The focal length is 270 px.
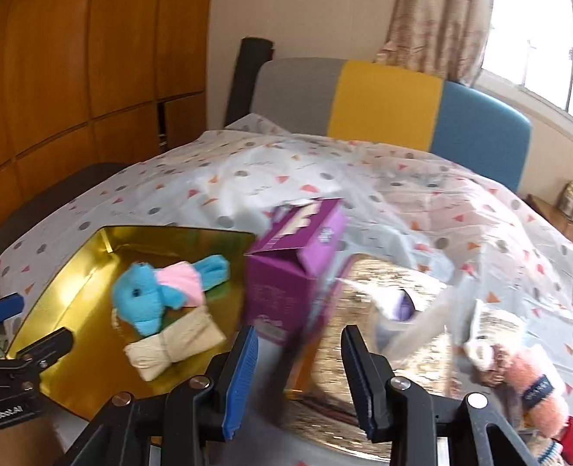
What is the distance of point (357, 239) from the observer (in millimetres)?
446

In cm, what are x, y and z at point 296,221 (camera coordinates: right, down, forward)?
(0.9, -1.0, 23.9)

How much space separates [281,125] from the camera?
1035mm

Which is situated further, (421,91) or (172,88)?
(172,88)

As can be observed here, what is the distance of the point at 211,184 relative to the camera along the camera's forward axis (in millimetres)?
588

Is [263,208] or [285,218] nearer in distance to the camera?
[285,218]

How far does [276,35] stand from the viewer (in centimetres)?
109.5

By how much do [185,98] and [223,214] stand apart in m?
1.19

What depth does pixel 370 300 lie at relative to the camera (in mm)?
206

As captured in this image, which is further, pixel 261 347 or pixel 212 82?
pixel 212 82

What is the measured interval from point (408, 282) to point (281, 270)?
11.9cm

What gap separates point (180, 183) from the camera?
579mm

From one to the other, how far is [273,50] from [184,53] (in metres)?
0.50

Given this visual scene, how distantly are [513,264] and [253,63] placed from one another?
4.154 ft

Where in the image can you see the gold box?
(339, 351)

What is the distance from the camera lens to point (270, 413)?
208mm

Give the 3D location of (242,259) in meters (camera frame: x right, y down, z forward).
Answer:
(-0.064, 0.037, 0.375)

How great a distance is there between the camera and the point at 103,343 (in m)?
0.25
